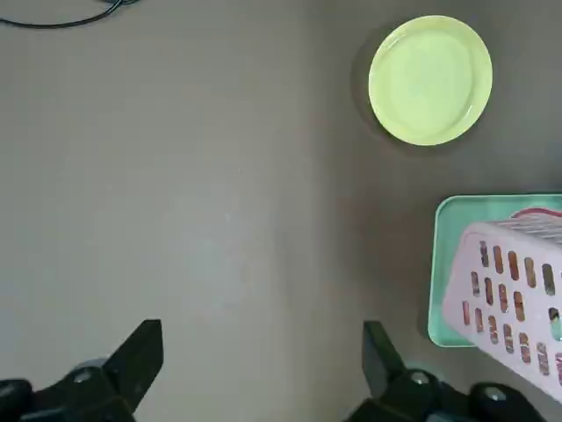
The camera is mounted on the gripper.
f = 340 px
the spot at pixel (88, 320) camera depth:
60.1 centimetres
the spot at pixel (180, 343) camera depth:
60.6 centimetres
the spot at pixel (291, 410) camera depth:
62.8 centimetres
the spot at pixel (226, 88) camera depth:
52.9 centimetres
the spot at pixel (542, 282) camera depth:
30.9 centimetres
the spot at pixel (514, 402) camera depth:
8.6 centimetres
